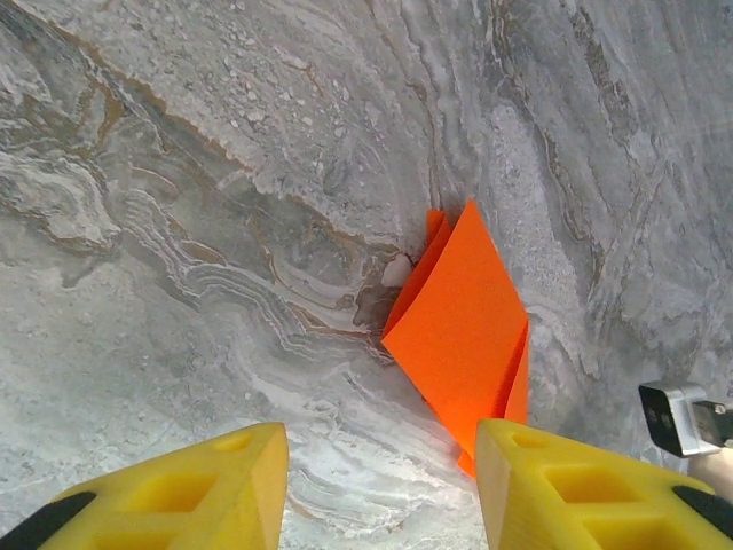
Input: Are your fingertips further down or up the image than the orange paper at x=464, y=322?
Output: down
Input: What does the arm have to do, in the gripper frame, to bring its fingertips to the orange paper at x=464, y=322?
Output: 4.6cm to the right, then 5.3cm down, then 13.6cm forward
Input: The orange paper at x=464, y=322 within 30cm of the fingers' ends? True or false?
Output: true
